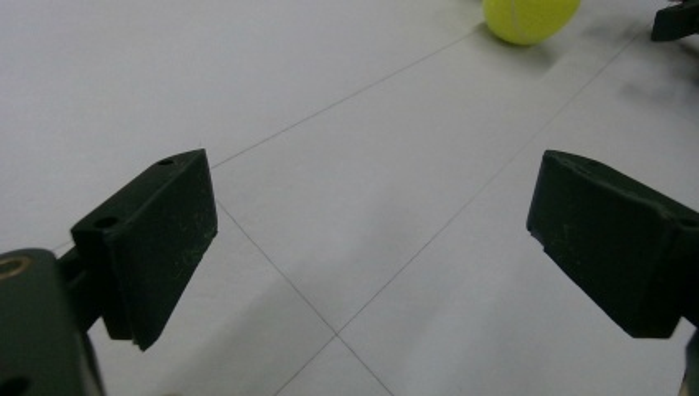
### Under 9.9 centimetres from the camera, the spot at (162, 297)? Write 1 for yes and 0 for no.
1

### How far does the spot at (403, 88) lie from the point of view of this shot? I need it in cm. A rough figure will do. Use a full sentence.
In this image, the depth of the spot at (403, 88) is roughly 23 centimetres.

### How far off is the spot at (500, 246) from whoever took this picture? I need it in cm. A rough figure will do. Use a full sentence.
From the viewpoint of this photo, the spot at (500, 246) is 17 centimetres away.

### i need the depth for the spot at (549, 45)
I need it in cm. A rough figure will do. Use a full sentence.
The z-distance from the camera to the spot at (549, 45) is 30 centimetres.

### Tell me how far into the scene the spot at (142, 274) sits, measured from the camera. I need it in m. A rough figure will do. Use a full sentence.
From the lens, the spot at (142, 274) is about 0.07 metres away.

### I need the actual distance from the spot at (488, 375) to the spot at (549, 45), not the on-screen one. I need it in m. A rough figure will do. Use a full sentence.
From the spot at (488, 375) to the spot at (549, 45) it is 0.28 metres.

